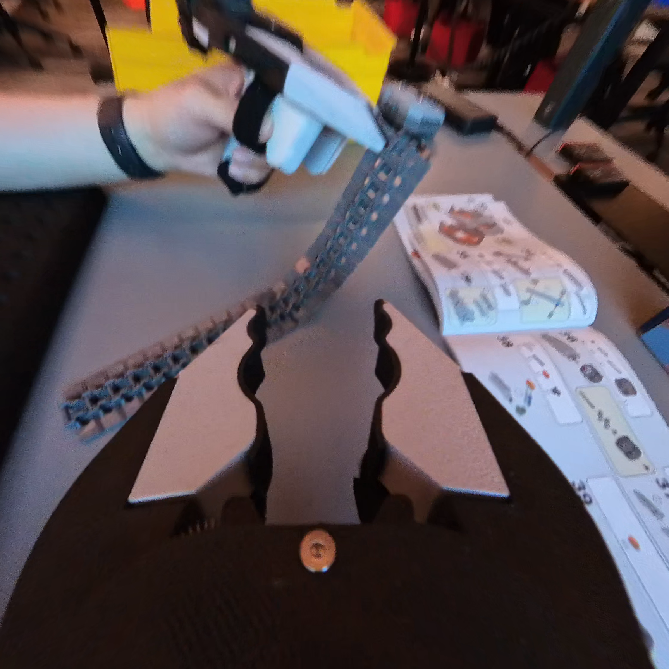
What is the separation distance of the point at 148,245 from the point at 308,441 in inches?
8.56

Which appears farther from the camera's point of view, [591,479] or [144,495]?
[591,479]

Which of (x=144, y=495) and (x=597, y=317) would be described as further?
(x=597, y=317)

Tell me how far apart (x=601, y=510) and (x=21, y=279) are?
0.39m

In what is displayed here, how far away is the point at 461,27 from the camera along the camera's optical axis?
107.33 inches

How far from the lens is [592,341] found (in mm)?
241

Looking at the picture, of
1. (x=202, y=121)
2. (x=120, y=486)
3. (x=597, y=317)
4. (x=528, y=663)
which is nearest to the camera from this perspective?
(x=528, y=663)

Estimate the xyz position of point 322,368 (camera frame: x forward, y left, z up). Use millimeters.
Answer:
(213, 9, -23)

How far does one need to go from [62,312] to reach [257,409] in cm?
22.4

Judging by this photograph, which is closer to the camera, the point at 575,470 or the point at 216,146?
the point at 575,470

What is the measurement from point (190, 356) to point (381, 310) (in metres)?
0.13

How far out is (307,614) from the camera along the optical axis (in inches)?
1.71

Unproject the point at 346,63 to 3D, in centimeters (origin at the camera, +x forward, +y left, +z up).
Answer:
(33.3, -1.2, 29.0)

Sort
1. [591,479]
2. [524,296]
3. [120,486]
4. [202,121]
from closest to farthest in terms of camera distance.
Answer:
[120,486], [591,479], [202,121], [524,296]

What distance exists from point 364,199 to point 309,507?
0.17 meters

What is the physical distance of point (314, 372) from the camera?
21.0 cm

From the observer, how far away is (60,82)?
202.8 cm

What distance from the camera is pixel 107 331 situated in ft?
0.69

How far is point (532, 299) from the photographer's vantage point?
0.802 feet

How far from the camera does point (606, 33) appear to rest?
0.40 m

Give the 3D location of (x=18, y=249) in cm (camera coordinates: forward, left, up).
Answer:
(21.8, 23.0, 6.2)

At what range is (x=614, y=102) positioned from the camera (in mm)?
1759

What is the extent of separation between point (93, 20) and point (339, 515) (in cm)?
460.2
